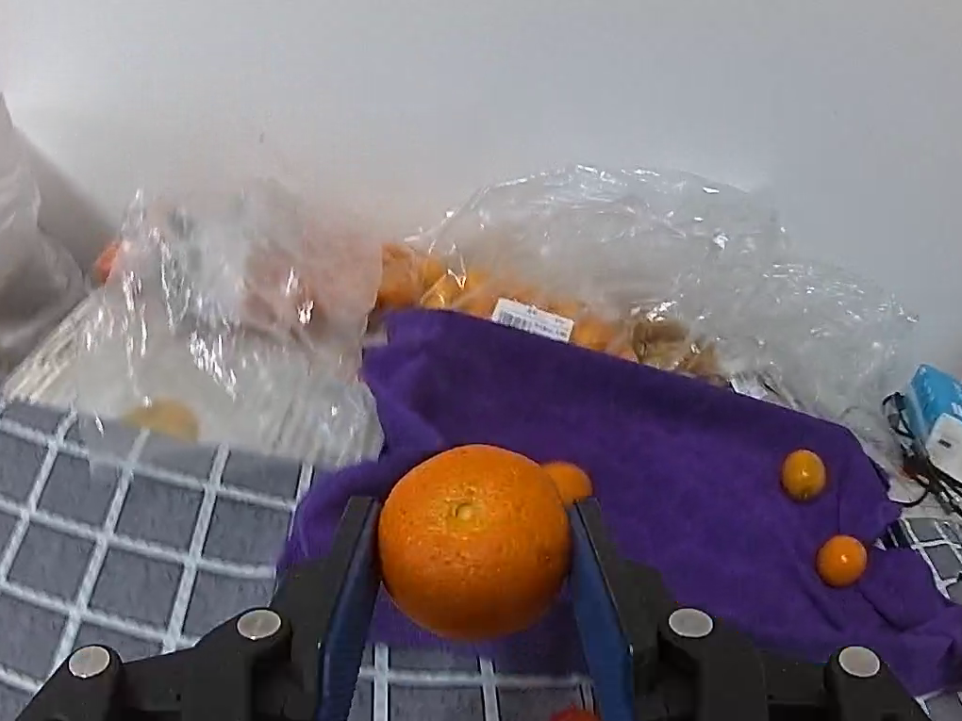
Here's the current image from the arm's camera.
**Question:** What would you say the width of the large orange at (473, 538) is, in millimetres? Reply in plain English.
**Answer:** The large orange at (473, 538) is roughly 36 mm across.

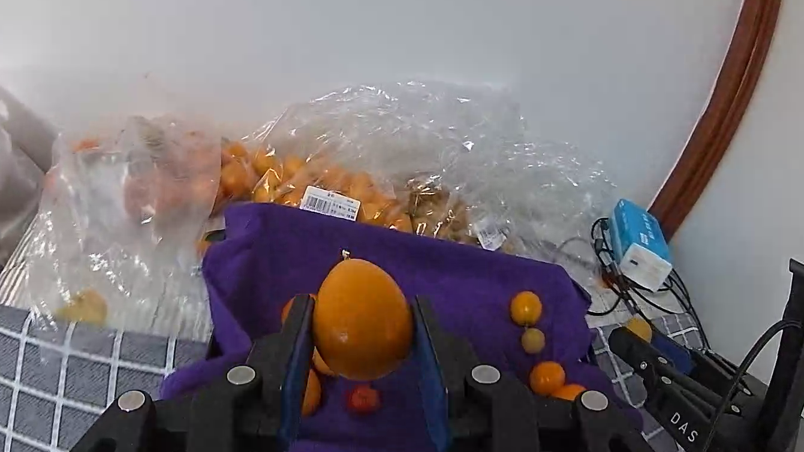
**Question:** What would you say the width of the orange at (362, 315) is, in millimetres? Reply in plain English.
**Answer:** The orange at (362, 315) is roughly 29 mm across.

